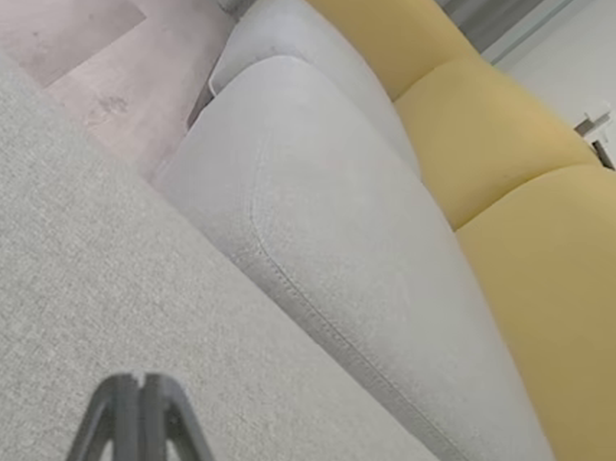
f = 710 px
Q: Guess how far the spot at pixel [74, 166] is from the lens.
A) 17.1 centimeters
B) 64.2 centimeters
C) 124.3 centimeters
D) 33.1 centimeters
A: D
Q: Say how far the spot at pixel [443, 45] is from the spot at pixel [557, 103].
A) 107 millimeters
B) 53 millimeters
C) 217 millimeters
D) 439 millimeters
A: D
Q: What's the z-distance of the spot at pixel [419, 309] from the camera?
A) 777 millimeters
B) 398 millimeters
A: A
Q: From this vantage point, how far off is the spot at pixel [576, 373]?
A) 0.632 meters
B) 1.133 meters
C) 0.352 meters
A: B
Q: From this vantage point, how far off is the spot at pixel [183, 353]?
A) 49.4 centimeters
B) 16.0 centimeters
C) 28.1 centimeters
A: C
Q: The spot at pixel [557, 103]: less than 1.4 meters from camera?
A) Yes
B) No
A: B
